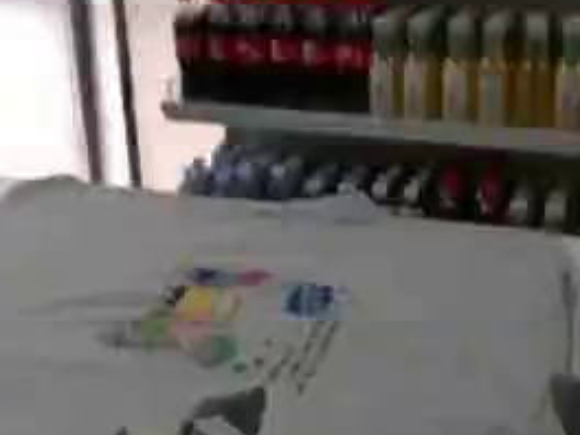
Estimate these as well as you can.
### Depth of the surface at (23, 378) from the viewer? Reply in plain English.
From the lens, the surface at (23, 378) is about 0.45 m away.

### From this vantage point, how far off is the surface at (60, 86)? Reply in plain English.
The z-distance from the camera to the surface at (60, 86) is 2.53 m.

### Please report the distance between the lens and the surface at (280, 47). Reply in plain English.
The camera sees the surface at (280, 47) at a depth of 1.50 m.

### distance from camera to the surface at (110, 251)? Reply in plain English.
The surface at (110, 251) is at a depth of 0.64 m.

